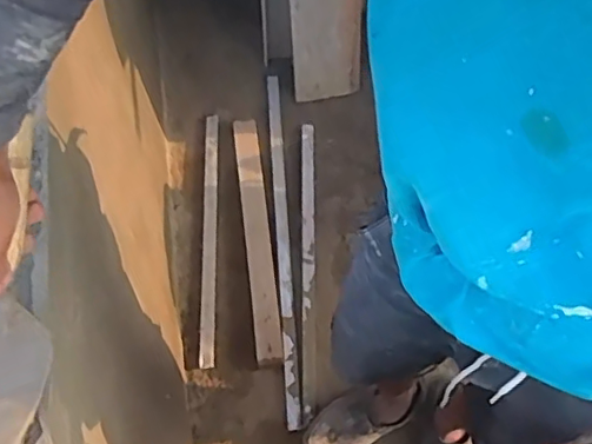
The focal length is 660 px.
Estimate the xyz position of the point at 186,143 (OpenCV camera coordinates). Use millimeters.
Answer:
(-269, -193, 1614)

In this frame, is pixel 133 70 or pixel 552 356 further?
pixel 133 70

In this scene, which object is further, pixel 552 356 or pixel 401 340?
pixel 401 340

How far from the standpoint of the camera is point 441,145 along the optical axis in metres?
0.366

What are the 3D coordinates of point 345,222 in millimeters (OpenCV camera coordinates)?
(112, 0, 1510)

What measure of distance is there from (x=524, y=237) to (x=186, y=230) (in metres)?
1.222

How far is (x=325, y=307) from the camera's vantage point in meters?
1.420

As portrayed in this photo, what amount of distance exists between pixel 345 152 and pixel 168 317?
0.568m

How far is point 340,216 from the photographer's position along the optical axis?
1.520 meters

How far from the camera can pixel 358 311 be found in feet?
2.387

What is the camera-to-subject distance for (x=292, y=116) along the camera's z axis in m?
1.631

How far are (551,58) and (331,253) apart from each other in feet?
3.969

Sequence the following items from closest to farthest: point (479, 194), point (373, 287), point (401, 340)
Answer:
point (479, 194), point (373, 287), point (401, 340)

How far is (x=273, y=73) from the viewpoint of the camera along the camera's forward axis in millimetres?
1681

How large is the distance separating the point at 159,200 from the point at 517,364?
98.1 centimetres

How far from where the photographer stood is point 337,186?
1.554m

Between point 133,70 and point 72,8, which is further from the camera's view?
point 133,70

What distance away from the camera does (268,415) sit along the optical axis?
1332mm

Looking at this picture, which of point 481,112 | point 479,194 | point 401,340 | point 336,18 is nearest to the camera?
point 481,112

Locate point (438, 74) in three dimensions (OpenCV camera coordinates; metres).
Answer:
(0.070, -0.072, 0.328)

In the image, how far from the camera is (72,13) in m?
0.414

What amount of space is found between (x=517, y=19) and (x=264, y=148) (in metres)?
1.343

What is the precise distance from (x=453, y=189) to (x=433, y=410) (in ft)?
3.352
